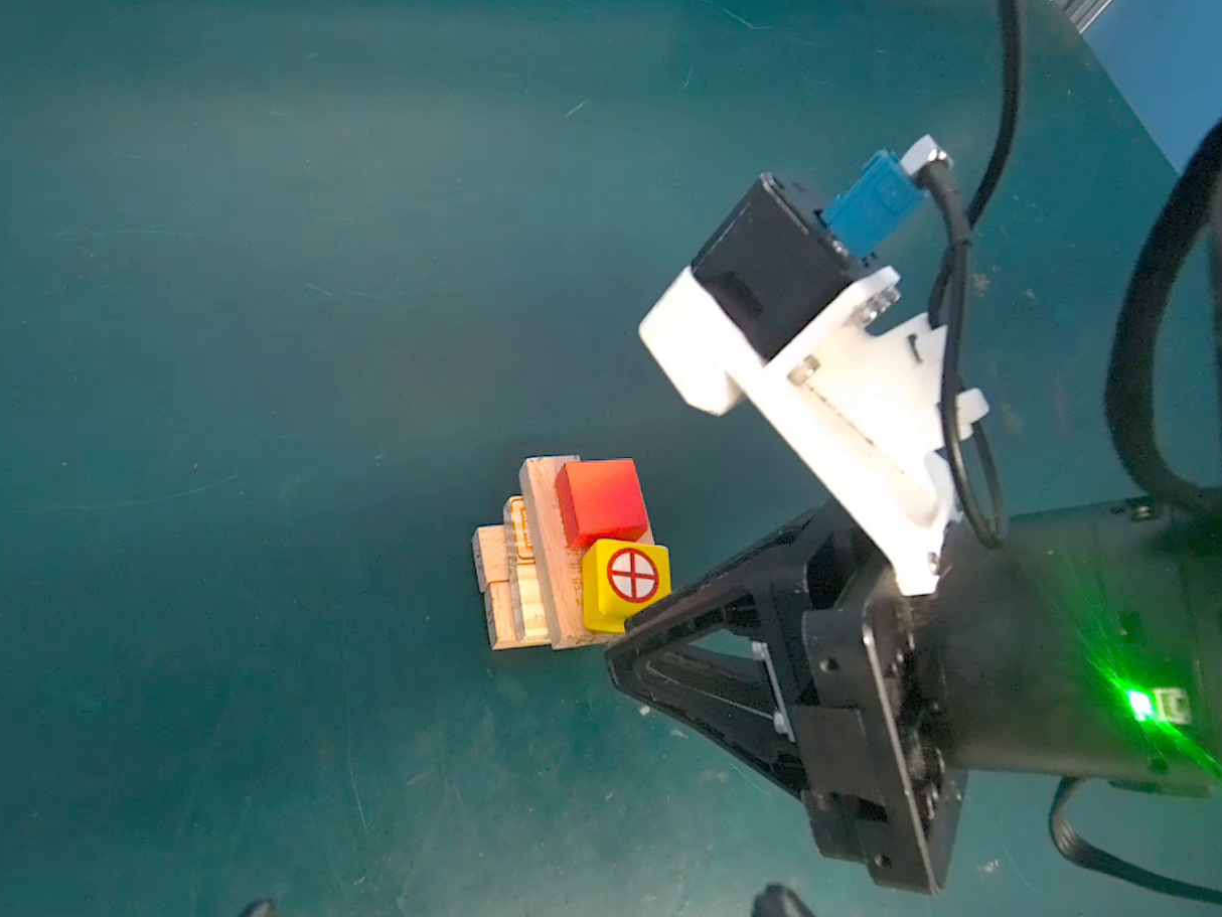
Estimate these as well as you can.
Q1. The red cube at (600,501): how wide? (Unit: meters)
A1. Maybe 0.034 meters.

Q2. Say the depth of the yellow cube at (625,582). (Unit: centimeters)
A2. Close to 25.1 centimeters.

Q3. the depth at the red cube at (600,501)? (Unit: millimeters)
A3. 263 millimeters, roughly.

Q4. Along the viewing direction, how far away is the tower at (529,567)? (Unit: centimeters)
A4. The depth is 28.1 centimeters.

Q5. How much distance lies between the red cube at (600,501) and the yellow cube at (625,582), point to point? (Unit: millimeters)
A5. approx 32 millimeters

